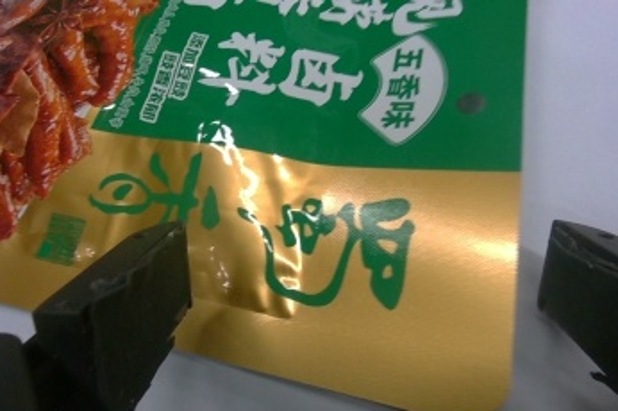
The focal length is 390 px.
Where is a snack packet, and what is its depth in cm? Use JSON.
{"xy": [329, 179], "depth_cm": 11.0}
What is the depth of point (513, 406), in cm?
9.0
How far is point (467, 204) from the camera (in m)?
0.097
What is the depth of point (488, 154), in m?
0.101
